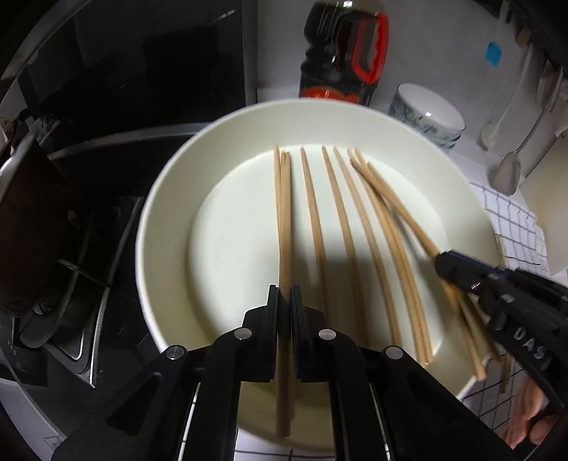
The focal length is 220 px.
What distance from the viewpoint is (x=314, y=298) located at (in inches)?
6.23

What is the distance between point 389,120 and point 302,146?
0.346 ft

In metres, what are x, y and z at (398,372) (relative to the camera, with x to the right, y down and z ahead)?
(0.038, 0.046, 0.055)

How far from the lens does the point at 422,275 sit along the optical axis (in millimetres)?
169

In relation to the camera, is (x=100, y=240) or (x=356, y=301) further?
(x=100, y=240)

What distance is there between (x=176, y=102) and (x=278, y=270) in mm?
282

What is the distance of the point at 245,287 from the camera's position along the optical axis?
0.522 feet

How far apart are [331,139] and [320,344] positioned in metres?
0.223

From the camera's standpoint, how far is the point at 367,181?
0.215m

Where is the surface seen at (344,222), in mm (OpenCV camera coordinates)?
(53, -13, 188)

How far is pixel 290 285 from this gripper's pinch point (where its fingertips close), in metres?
0.022

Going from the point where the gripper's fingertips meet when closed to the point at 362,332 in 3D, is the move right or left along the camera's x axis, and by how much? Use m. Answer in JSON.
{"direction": "right", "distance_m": 0.059}

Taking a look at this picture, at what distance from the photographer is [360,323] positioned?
0.148m

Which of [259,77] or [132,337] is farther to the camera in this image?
[259,77]

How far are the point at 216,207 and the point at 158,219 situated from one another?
0.065 metres

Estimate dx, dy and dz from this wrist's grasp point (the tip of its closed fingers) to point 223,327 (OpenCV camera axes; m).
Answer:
(-0.043, 0.030, 0.013)

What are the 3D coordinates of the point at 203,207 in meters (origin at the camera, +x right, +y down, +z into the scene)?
(-0.073, -0.027, 0.190)

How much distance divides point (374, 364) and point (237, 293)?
0.113 metres

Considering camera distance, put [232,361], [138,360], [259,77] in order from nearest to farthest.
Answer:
[232,361]
[138,360]
[259,77]

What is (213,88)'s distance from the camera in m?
0.232

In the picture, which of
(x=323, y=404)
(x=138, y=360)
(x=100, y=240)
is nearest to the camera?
(x=323, y=404)

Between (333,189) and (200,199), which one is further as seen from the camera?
(333,189)

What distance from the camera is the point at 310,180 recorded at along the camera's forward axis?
210 millimetres

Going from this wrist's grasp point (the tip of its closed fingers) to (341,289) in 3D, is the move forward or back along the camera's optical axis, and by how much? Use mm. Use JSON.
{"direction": "forward", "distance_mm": 31}

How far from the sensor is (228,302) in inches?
6.01

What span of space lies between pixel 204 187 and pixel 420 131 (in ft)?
0.882

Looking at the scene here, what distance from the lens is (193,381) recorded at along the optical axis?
6.2 centimetres
